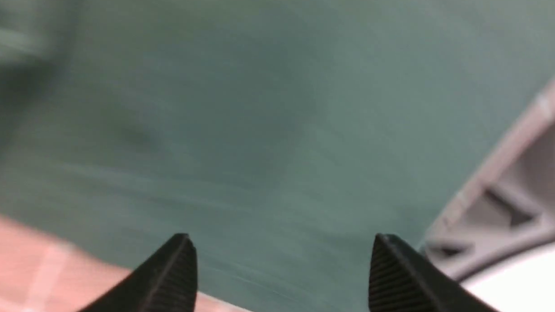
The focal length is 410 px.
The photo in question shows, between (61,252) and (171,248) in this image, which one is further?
(61,252)

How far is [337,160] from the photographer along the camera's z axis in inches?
6.32

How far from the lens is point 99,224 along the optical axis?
0.168m

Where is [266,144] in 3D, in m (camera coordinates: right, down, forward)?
(-0.004, -0.005, 0.157)

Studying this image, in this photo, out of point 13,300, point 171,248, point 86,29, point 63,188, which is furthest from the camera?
point 13,300

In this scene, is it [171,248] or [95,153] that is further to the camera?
[95,153]

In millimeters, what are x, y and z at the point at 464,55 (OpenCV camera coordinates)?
(66, -36, 146)

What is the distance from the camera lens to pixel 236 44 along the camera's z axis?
14.3 centimetres

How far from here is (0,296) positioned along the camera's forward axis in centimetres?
18.1

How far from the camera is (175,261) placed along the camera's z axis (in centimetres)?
9.7

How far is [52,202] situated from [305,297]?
0.377 feet

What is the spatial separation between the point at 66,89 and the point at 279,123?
78 millimetres

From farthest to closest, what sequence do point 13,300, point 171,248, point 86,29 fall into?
point 13,300 → point 86,29 → point 171,248

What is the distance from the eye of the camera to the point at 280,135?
0.156m

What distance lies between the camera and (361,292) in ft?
0.610

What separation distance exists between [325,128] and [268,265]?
66mm

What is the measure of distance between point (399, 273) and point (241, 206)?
0.276 feet

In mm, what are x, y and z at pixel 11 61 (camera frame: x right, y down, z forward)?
(-93, -33, 143)

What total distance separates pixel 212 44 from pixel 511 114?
114 mm

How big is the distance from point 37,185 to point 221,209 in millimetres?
73

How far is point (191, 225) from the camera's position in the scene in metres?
0.169

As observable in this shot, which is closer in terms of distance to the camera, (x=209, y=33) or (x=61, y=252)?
(x=209, y=33)

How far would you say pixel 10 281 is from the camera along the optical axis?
17.8 centimetres
